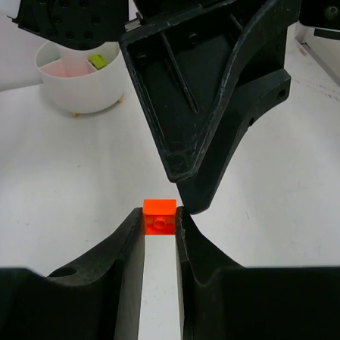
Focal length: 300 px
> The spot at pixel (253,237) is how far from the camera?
Approx. 39.4 cm
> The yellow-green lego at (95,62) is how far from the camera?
Approx. 49.1 cm
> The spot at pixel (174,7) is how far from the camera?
Approx. 19.0 cm
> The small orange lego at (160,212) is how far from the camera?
Approx. 13.8 cm
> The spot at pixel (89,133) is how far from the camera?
Approx. 52.6 cm
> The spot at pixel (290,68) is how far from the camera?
Approx. 60.6 cm
